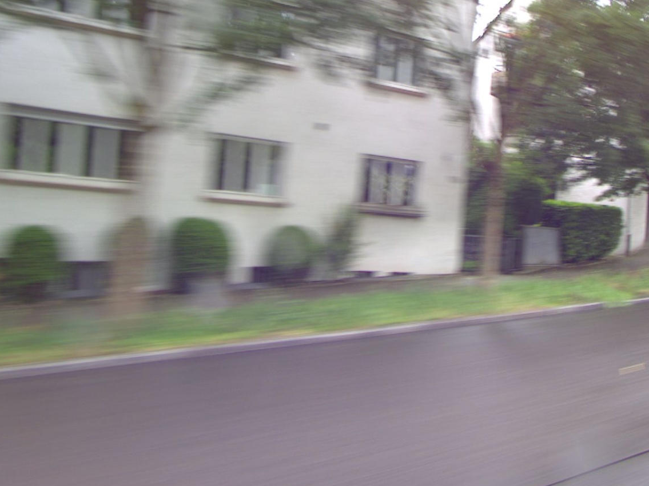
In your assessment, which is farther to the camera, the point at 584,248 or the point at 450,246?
the point at 584,248

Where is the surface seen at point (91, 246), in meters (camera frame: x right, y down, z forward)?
(-4.46, 0.05, 11.28)

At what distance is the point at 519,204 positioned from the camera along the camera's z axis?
16.6 m

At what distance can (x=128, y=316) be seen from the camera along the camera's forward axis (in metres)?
7.58

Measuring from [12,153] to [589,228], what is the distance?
670 inches

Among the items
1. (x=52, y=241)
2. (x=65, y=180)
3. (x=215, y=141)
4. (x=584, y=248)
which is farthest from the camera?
(x=584, y=248)

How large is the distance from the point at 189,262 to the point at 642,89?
10.1 metres

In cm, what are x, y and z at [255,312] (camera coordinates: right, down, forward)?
(-101, 99, 857)

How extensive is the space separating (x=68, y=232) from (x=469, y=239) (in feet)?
31.3

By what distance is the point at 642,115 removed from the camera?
1328 cm

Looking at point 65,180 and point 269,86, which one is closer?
point 65,180

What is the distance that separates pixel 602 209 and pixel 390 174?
8.89 meters

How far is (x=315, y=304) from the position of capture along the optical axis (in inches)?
357

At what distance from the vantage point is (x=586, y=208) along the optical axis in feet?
57.9

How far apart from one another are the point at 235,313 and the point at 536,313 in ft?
16.5

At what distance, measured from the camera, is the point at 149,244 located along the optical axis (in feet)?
36.0

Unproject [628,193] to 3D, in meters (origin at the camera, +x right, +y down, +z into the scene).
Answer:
(11.41, -1.78, 20.21)

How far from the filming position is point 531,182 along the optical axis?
17.0 meters

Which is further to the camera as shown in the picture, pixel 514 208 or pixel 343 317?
pixel 514 208

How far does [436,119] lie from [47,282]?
9.26 m

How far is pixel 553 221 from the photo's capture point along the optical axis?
17.4 m

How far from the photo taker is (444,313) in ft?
28.8

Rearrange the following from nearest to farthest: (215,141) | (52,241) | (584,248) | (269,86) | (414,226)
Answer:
(52,241) < (269,86) < (414,226) < (215,141) < (584,248)
